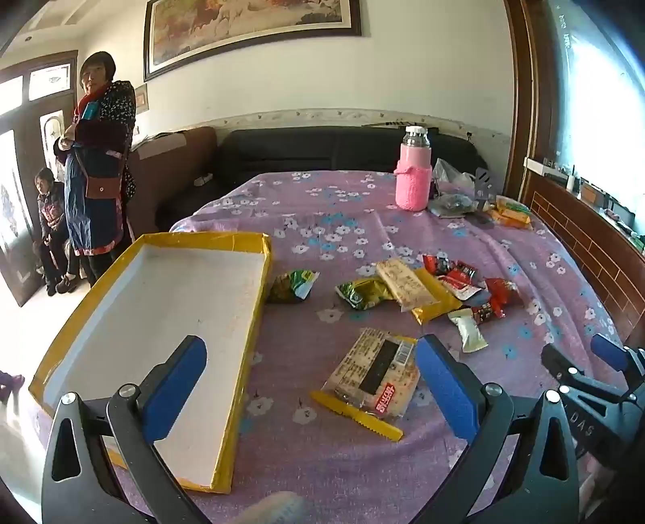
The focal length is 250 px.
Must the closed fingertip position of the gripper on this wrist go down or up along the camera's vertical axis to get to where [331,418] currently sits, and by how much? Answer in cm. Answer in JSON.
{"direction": "down", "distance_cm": 8.8}

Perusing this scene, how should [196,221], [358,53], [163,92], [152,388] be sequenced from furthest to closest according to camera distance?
[163,92] → [358,53] → [196,221] → [152,388]

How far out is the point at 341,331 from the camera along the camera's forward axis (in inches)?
9.81

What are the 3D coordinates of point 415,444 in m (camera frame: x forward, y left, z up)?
(0.143, -0.082, -0.140)

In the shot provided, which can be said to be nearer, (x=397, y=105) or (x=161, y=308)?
(x=161, y=308)

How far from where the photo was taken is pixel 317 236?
1.345 feet

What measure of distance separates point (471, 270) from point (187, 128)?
7.236ft

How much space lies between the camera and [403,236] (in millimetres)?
402

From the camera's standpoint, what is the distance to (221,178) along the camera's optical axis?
159.4 centimetres

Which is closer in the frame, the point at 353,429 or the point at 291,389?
the point at 353,429

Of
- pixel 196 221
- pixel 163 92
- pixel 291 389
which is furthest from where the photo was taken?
pixel 163 92

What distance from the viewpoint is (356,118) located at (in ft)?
4.840

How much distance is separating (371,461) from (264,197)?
21.79 inches

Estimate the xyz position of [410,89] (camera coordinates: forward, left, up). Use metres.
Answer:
(1.284, -0.681, 1.195)

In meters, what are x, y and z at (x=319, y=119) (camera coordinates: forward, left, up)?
(1.523, -0.061, 1.013)

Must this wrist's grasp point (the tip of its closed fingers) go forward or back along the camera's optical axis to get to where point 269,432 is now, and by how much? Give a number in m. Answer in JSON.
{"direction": "forward", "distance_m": 0.030}

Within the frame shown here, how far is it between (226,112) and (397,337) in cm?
199.1

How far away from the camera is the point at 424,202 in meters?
0.491

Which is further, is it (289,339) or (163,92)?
(163,92)

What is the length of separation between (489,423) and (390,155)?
1.584m

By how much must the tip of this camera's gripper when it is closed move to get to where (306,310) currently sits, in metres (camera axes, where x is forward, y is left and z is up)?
(0.146, 0.004, -0.017)

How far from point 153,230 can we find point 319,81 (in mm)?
1455

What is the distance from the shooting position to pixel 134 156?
953 mm

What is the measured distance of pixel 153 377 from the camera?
7.0cm

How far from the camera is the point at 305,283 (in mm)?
272

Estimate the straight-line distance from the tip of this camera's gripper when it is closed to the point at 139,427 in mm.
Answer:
98

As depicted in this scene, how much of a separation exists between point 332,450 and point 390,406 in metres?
0.056
